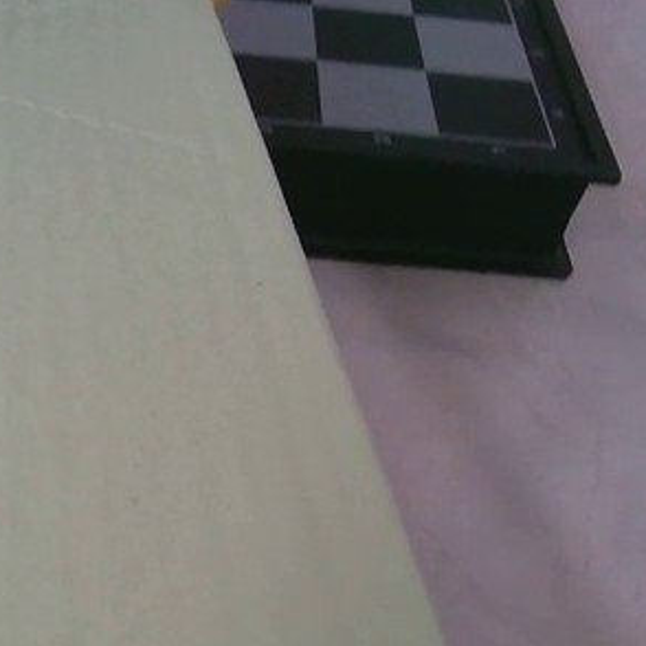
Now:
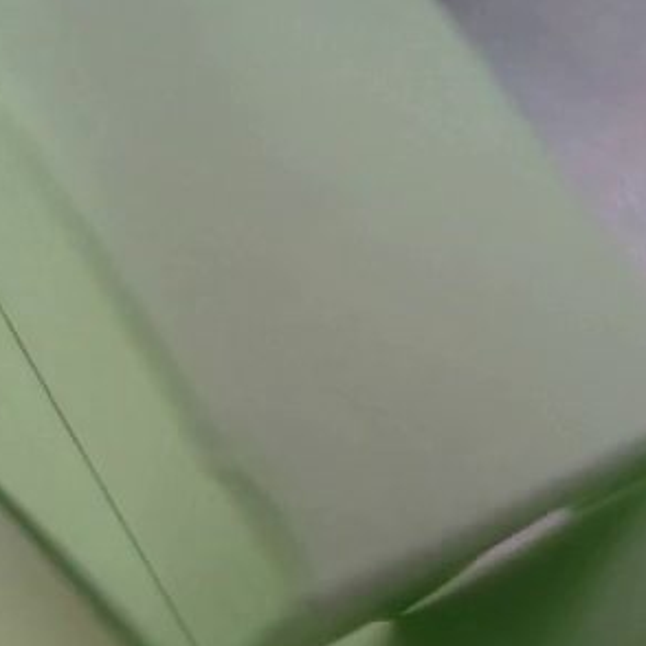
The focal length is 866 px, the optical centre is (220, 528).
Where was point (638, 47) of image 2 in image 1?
out of view
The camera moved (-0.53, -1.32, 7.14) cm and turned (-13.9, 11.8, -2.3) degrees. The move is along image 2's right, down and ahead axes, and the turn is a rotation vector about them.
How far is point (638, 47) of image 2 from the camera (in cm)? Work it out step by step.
In image 1: out of view, so can't triangulate
Depth: about 24.5 cm
